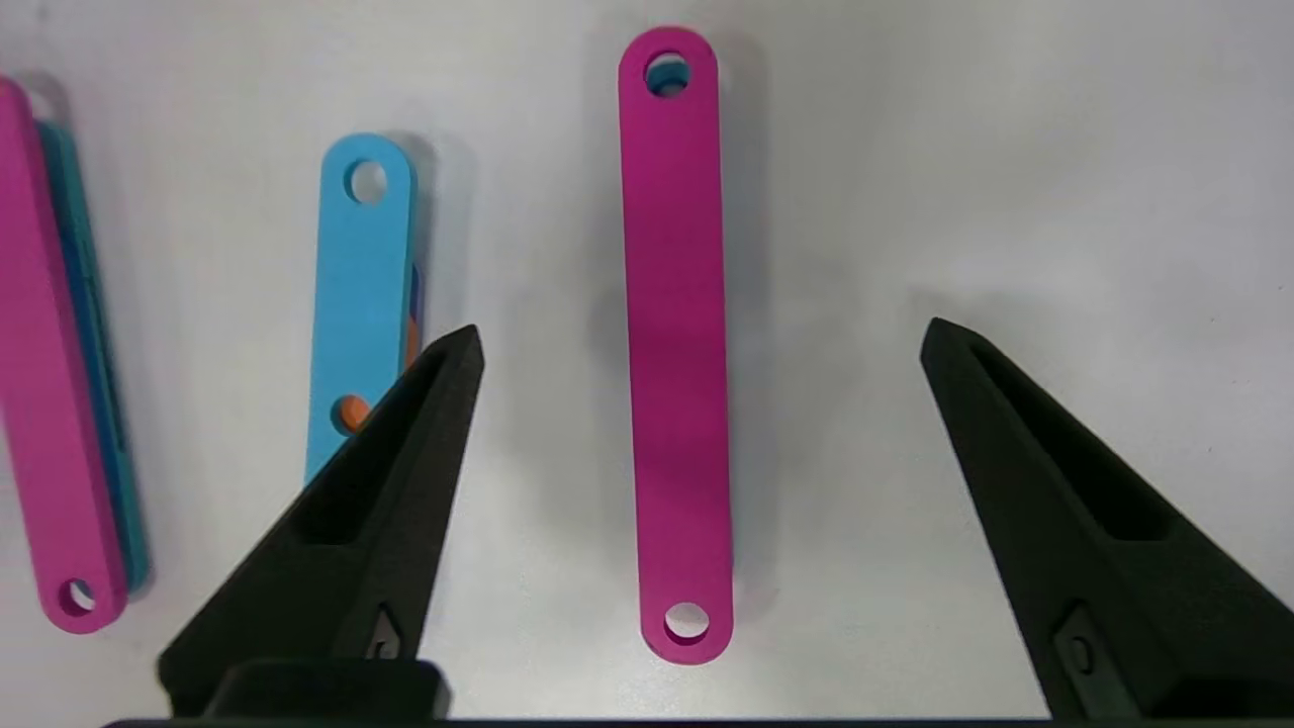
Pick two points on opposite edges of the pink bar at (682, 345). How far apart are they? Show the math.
Real size ≈ 1.9 cm
Edge pixels: (629, 347), (725, 344)
Apparent size = sqrt((725 - 629)^2 + (347 - 344)^2) = 96 px
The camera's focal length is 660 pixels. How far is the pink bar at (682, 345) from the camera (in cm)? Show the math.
Distance from the camera = focal length * real size / apparent size = 660 * 1.9 / 96 = 13.1 cm
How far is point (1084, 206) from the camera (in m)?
0.14
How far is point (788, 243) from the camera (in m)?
0.14
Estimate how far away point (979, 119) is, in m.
0.14
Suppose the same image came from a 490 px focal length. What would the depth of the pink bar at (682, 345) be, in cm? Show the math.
Distance from the camera = focal length * real size / apparent size = 490 * 1.9 / 96 = 9.7 cm
